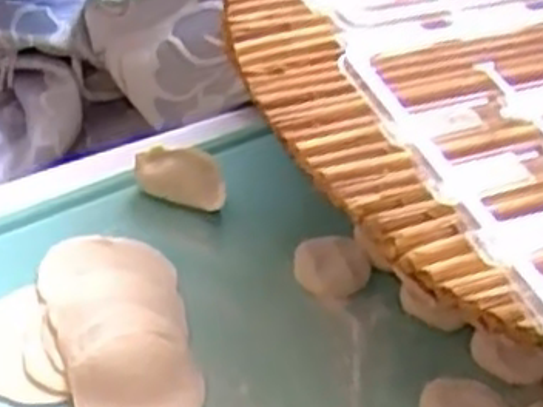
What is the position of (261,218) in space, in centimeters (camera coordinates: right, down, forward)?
(-0.6, 0.8, 57.0)

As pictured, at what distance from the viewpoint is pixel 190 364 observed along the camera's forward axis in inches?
19.02

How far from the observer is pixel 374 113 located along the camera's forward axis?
0.464 metres

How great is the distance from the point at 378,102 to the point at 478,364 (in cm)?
14.5

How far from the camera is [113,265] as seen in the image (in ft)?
1.712

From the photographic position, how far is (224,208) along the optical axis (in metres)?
0.574

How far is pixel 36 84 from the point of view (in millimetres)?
717

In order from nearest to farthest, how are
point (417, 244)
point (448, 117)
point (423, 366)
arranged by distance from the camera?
1. point (417, 244)
2. point (448, 117)
3. point (423, 366)

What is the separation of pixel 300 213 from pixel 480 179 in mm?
148

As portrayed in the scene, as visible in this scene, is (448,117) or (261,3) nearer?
(448,117)

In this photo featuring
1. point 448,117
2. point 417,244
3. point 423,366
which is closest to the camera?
point 417,244

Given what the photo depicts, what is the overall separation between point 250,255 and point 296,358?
0.066 metres

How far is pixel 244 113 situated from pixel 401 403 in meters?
0.222

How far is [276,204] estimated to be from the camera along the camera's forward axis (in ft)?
1.897

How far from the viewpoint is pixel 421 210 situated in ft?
1.378

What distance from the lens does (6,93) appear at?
727mm

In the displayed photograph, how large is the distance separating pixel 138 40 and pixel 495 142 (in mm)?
299

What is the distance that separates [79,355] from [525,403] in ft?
0.697

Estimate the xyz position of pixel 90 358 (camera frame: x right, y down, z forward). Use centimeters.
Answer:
(-8.4, 7.2, 47.2)

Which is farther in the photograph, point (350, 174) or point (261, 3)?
point (261, 3)

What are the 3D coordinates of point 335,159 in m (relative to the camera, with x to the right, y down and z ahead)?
(0.027, -0.019, 0.441)

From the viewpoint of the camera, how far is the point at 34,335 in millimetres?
484

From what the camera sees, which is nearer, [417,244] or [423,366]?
[417,244]
